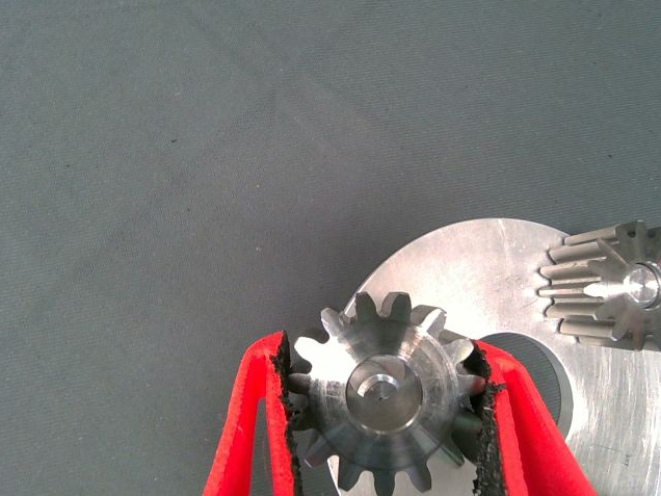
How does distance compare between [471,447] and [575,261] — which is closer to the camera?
[471,447]

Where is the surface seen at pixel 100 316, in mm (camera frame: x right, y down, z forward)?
(-81, 24, 142)

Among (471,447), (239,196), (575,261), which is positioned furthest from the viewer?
(239,196)

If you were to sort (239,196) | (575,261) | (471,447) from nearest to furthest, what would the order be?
(471,447), (575,261), (239,196)

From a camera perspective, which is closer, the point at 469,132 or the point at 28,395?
the point at 28,395

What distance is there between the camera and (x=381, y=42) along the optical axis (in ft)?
0.544

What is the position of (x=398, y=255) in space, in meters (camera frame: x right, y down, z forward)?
(0.025, 0.003, 0.147)

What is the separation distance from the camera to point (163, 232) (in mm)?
147

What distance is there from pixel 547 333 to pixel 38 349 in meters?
0.181

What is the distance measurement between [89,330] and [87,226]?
0.037 m

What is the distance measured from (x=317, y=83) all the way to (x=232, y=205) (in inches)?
2.33

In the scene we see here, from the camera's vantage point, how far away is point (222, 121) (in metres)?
0.155

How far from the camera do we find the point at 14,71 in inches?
5.91

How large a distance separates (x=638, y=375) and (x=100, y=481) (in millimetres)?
196

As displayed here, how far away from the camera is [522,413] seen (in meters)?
0.075

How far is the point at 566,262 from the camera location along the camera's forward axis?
14.1 cm

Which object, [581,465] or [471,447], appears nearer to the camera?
[471,447]

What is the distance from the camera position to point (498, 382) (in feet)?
0.263

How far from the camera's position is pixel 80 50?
153 mm

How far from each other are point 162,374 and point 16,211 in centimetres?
7.8

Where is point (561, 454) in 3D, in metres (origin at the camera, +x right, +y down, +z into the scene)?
(0.039, 0.035, 0.066)

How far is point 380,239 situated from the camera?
154 millimetres

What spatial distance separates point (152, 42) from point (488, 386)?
0.543ft
